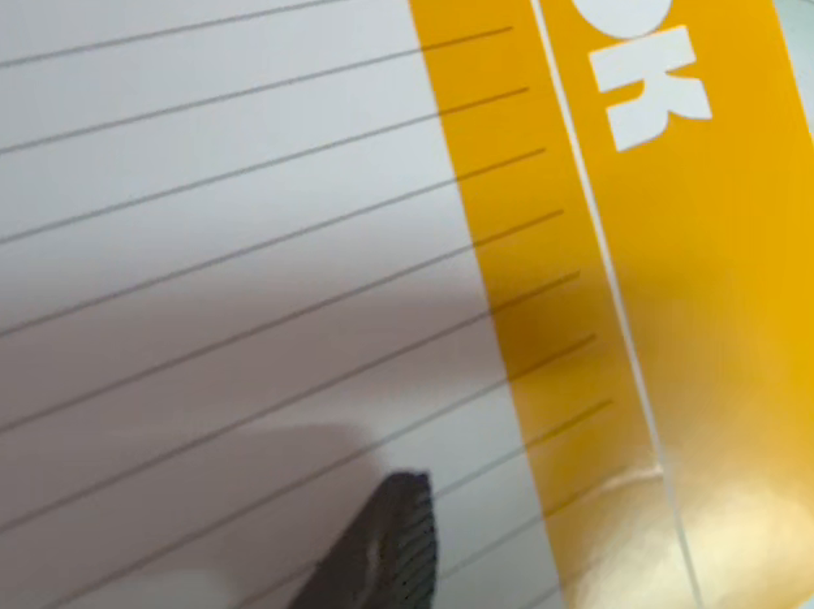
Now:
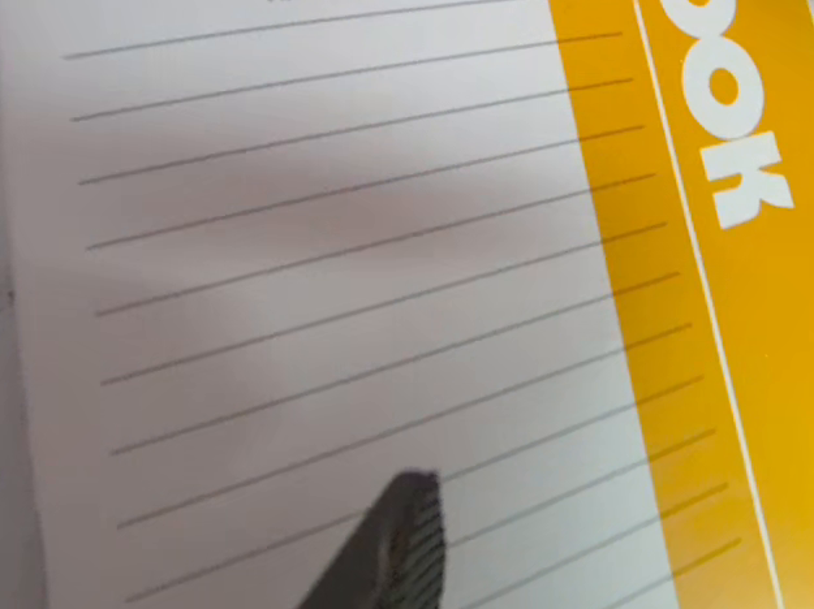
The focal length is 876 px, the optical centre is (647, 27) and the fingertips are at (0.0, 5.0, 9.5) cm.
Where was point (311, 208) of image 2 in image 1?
[26, 159]
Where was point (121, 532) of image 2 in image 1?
out of view
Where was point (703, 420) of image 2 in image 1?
[597, 390]
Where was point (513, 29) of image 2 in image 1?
out of view
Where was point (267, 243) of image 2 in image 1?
out of view
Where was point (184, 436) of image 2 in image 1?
out of view
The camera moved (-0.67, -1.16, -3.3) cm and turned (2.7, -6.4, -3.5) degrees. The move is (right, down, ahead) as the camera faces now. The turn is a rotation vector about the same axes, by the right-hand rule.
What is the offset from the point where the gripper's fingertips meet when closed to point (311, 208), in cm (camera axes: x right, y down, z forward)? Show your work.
In image 1: (26, 159)
Lens distortion: small
With the camera's turn undone = (26, 159) rotated by (-2.7, 6.4, 3.5) degrees = (152, 158)
Parallax in x = 152 − 311 = -159 px
Pixels from centre = 152 − 647 = -495 px
Depth = (focal length × move right − pixels from centre × move ahead) ÷ parallax = (876 × (-0.67) − (-495) × (-3.3)) ÷ (-159) = (-586.92 − 1633.5) ÷ (-159) = -2220.42 ÷ (-159) = 14.0 cm
Right of the camera ≈ -5.4 cm
Down from the camera ≈ 2.7 cm
Offset = (right, down, depth) − fingertips = (-5.4, 2.7, 14.0) − (0.0, 5.0, 9.5) = (-5.4, -2.3, 4.5) cm
Between the fingers? no
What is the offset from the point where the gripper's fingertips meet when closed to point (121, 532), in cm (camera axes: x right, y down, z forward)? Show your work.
In image 1: out of view, so can't triangulate
Depth ≈ 11.6 cm
Right of the camera ≈ -7.0 cm
Down from the camera ≈ 6.3 cm
Offset = (right, down, depth) − fingertips = (-7.0, 6.3, 11.6) − (0.0, 5.0, 9.5) = (-7.0, 1.3, 2.1) cm
Between the fingers? no
